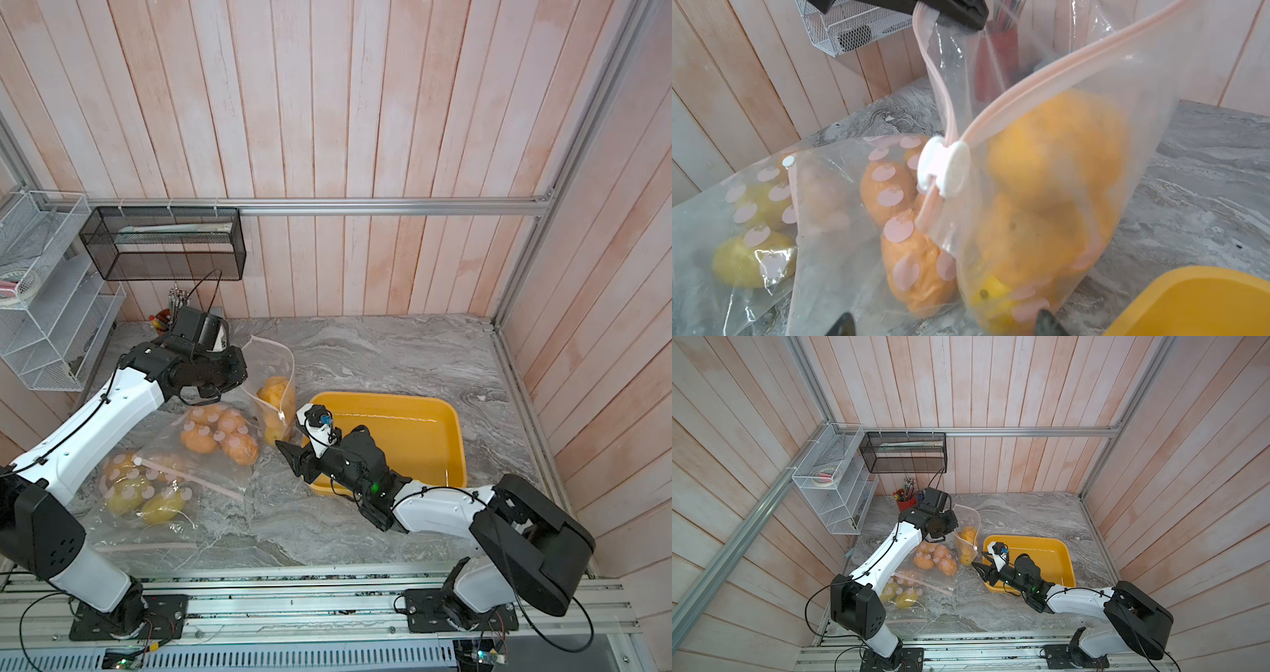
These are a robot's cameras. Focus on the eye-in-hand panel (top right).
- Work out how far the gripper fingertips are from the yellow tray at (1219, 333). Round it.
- 8 inches
